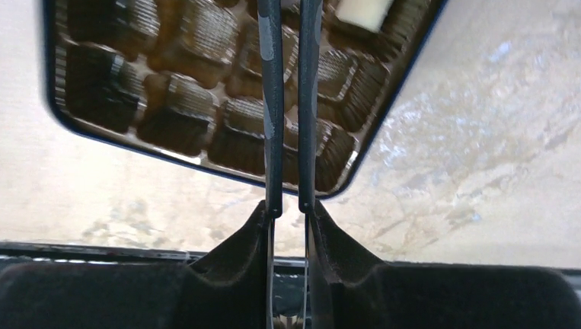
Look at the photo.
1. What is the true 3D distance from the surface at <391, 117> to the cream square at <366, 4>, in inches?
Around 4 inches.
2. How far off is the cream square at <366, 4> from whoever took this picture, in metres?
The depth is 0.18 metres.
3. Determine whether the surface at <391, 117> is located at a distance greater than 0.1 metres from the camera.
yes
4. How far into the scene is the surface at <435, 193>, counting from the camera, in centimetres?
About 29 centimetres from the camera.
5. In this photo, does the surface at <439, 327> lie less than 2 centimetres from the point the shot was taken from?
no
